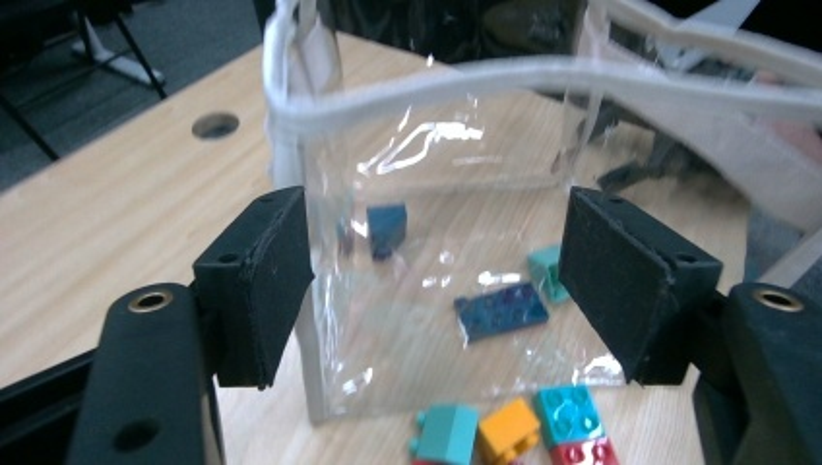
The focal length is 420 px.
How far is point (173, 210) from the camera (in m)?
0.376
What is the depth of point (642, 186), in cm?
40.8
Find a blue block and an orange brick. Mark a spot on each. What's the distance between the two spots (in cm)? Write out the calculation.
Blue block: pixel (386, 229), depth ≈ 32.7 cm
Orange brick: pixel (508, 433), depth ≈ 23.5 cm
Gap in the image plane ≈ 13.6 cm
Depth gap = 32.7 - 23.5 = 9.2 cm
Total distance = √(gap in the image plane² + depth gap²) = √(13.6² + 9.2²) = 16.4 cm
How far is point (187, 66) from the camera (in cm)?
179.5
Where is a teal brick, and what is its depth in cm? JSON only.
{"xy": [446, 433], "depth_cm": 23.6}
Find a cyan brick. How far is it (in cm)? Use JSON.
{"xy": [569, 413], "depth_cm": 25.4}
